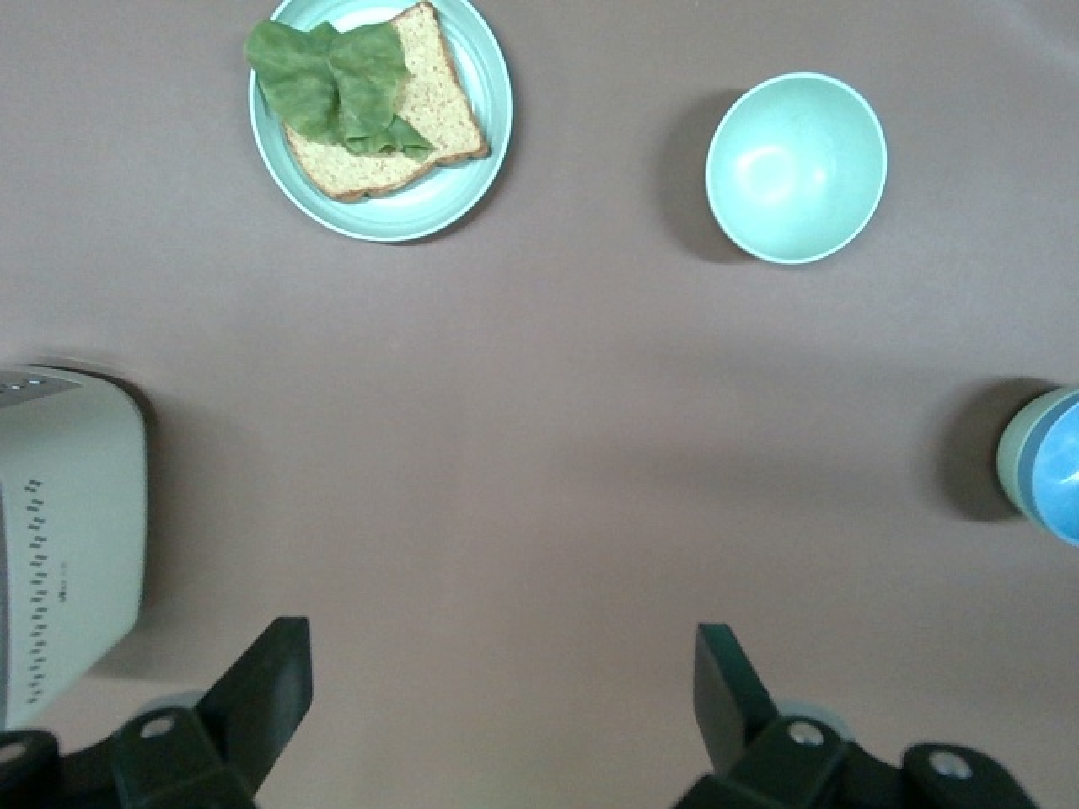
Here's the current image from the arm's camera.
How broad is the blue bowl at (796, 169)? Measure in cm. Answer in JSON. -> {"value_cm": 13.3}
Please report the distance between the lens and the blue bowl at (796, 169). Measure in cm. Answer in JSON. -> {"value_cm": 52.4}
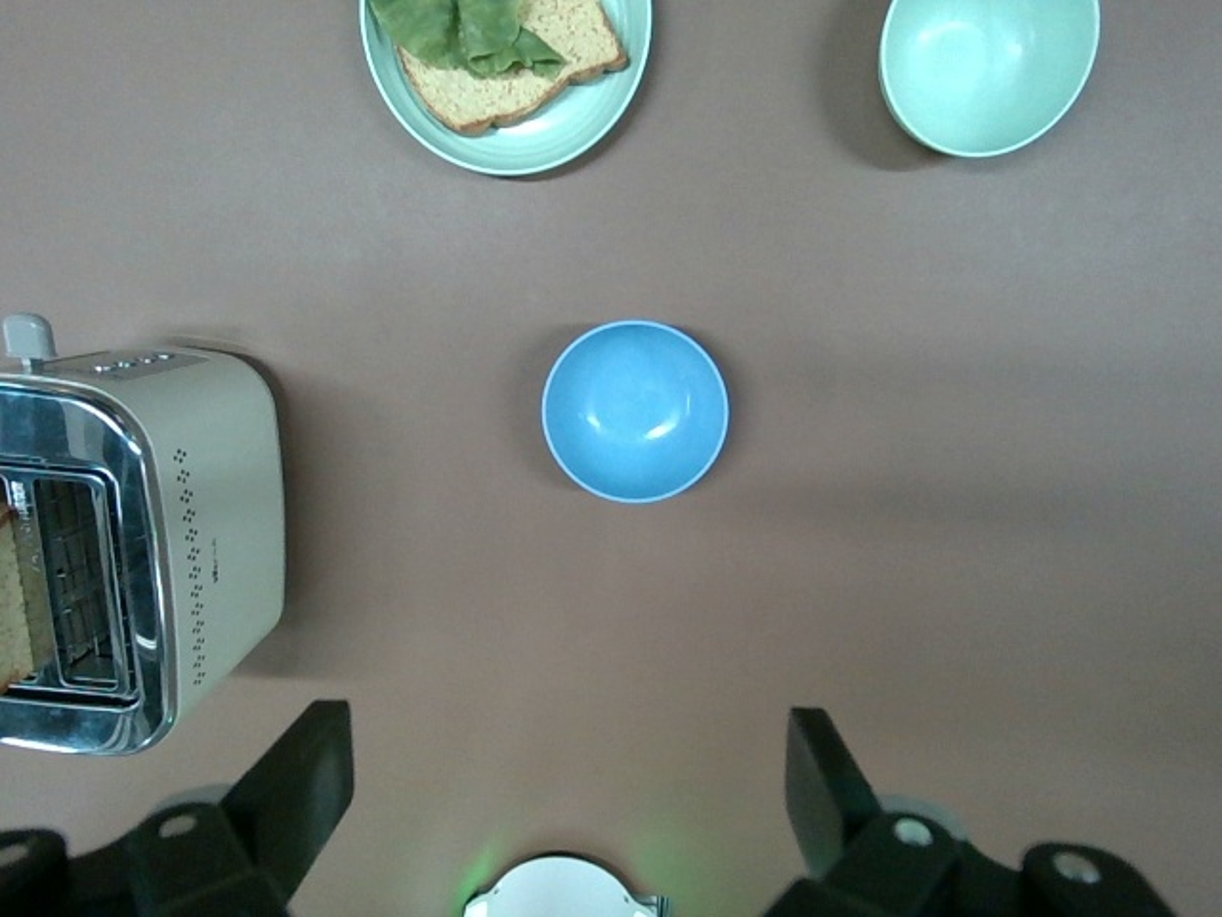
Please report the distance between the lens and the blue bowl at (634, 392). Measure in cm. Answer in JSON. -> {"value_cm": 58.0}
